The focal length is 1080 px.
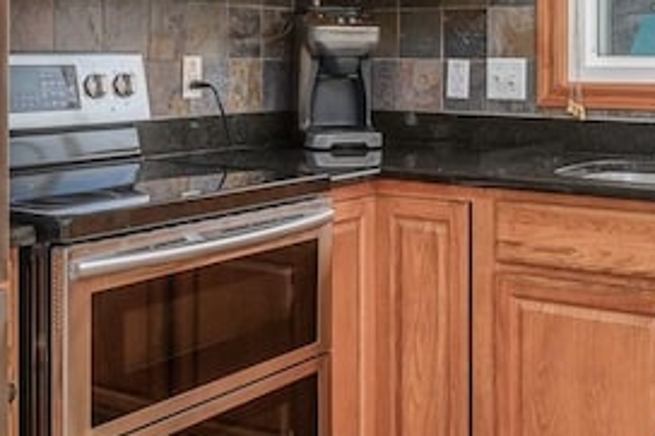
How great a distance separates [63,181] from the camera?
7.01 ft

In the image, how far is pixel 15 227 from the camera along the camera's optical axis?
171 centimetres

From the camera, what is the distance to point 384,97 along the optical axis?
3277 millimetres

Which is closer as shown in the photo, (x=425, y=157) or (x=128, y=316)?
(x=128, y=316)

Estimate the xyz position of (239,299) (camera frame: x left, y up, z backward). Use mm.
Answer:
(172, -158, -2152)

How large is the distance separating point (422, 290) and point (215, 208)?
0.74 metres

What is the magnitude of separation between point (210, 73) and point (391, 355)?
2.91 feet

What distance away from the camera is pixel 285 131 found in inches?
124

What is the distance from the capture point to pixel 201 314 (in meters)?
2.06

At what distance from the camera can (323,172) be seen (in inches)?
95.2

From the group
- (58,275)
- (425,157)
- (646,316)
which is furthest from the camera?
(425,157)

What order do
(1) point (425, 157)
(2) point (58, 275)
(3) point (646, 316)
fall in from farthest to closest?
(1) point (425, 157) → (3) point (646, 316) → (2) point (58, 275)

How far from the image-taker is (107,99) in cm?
250

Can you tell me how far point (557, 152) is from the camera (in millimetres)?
2952

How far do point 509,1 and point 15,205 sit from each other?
5.63 feet

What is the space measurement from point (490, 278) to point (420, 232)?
0.20m

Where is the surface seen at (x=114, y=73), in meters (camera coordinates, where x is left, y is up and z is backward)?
(0.50, 0.34, -2.52)

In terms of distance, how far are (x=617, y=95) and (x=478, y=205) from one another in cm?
68

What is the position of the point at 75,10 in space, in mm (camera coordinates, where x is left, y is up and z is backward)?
(583, 480, -2472)

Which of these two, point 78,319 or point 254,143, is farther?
point 254,143

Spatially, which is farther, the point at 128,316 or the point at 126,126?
the point at 126,126

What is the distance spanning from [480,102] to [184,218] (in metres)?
1.38

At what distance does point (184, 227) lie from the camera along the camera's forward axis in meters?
1.98
